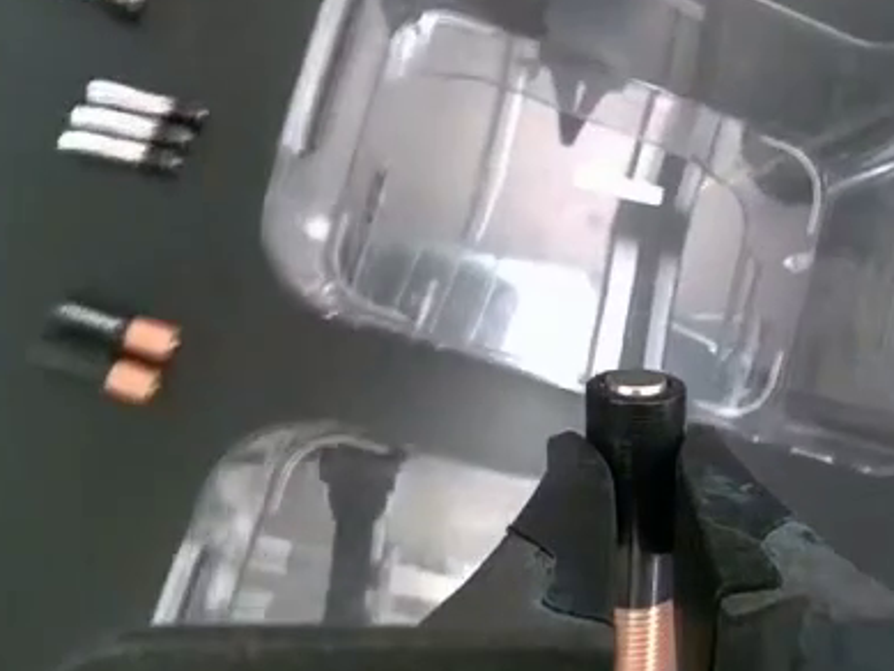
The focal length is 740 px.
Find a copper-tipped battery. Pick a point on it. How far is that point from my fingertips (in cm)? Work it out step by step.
Where the fingertips would meet: pixel (604, 471), depth ≈ 10.9 cm
Copper-tipped battery: pixel (136, 334), depth ≈ 31.6 cm
Ahead = object depth - fingertip depth = 31.6 - 10.9 = 20.7 cm
Right of the fingertips ≈ -18.0 cm
Down from the fingertips ≈ -2.3 cm
Distance = √(ahead² + right² + down²) = √(20.7² + (-18.0)² + (-2.3)²) = 27.5 cm
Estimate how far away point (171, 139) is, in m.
0.32
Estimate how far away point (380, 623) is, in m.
0.34
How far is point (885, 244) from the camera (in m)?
0.39
